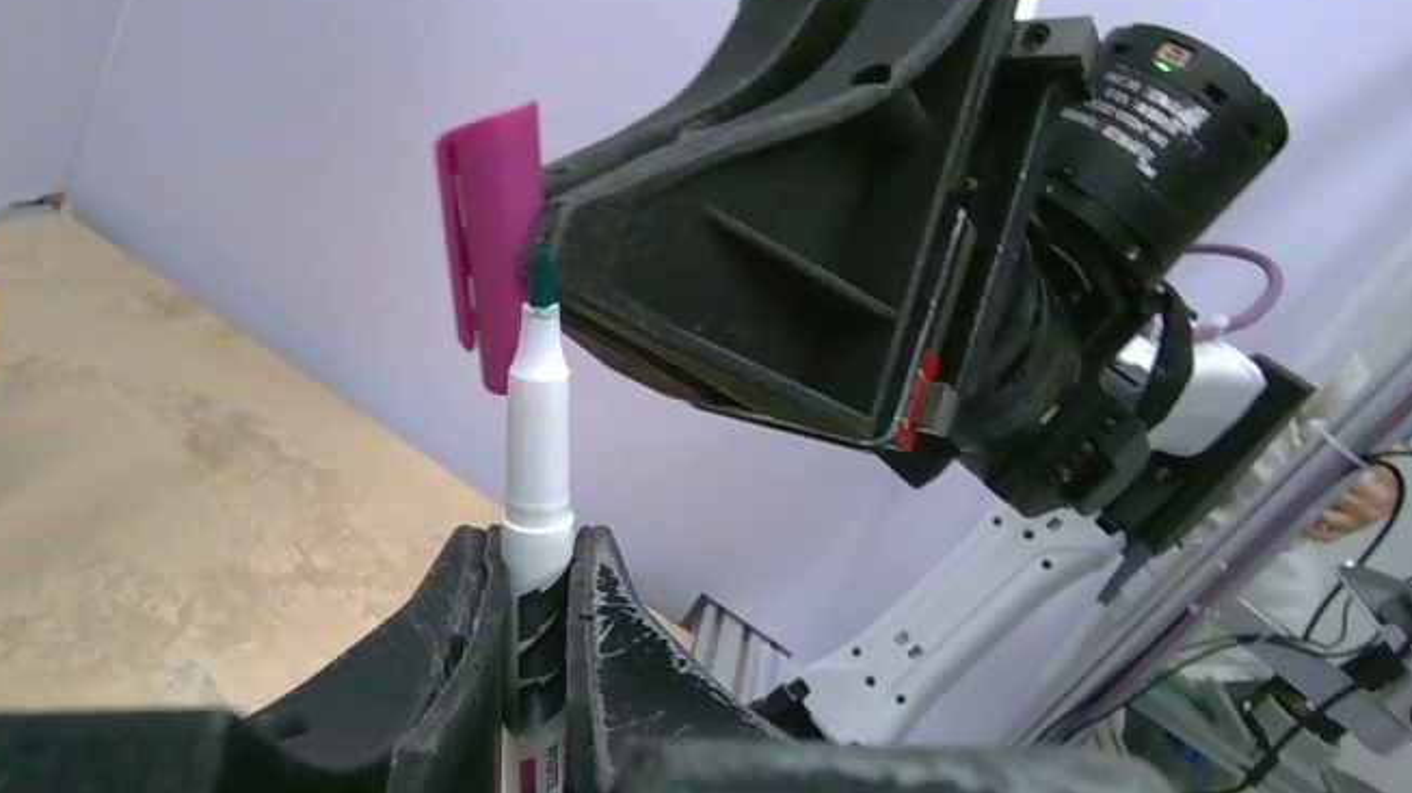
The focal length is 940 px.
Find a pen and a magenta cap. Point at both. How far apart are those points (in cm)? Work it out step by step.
Pen: at (537, 431), depth ≈ 11.8 cm
Magenta cap: at (491, 236), depth ≈ 12.8 cm
Offset in the image plane ≈ 2.7 cm
Depth offset = 12.8 − 11.8 = 1.0 cm
Straight-line distance = √(offset in the image plane² + depth offset²) = √(2.7² + 1.0²) = 2.9 cm
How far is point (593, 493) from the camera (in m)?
0.861
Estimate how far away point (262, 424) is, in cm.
75.5
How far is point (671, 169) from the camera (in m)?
0.144
